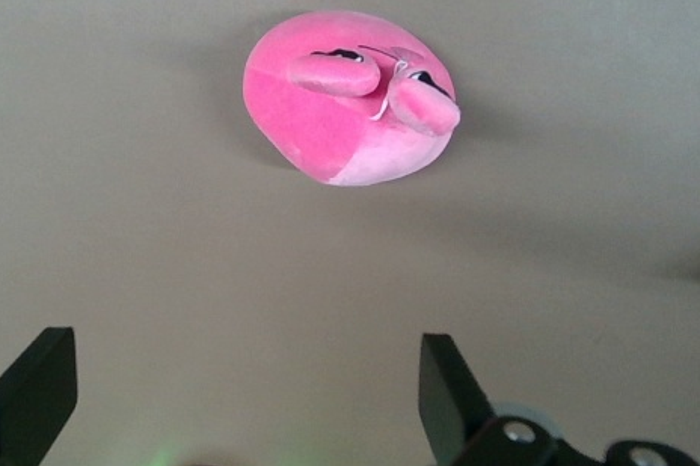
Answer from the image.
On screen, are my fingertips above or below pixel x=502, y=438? In the shot, the fingertips are above pixel x=502, y=438.
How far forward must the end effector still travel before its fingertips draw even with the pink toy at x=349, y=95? About 248 millimetres.
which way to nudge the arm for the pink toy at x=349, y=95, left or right Looks like right.
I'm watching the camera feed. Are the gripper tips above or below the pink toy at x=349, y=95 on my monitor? In the 2D image, the gripper tips are below the pink toy at x=349, y=95.
